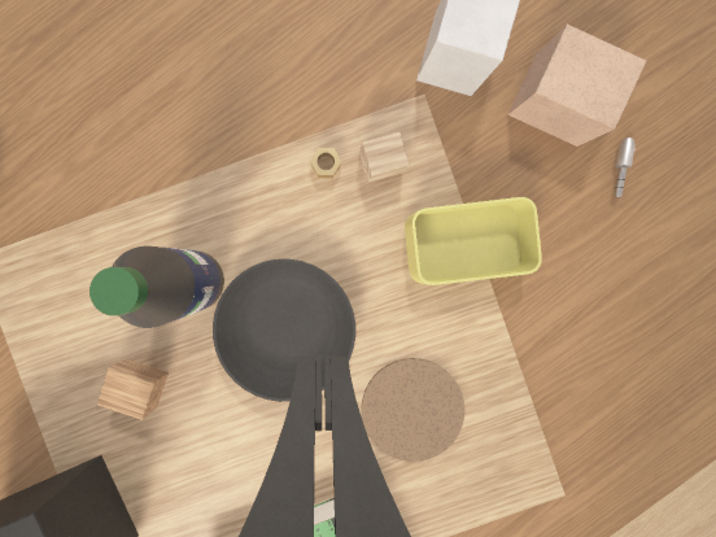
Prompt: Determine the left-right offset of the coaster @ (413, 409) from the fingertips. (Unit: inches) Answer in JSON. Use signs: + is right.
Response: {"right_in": 3.5}

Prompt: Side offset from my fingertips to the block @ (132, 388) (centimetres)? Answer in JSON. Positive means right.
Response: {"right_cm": -17.2}

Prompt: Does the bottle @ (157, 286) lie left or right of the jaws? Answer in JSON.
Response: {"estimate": "left"}

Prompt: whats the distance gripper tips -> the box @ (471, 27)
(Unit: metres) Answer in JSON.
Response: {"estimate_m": 0.306}

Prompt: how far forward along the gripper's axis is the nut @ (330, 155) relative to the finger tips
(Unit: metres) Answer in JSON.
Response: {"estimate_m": 0.265}

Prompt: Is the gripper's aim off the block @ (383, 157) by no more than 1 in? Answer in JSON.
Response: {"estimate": false}

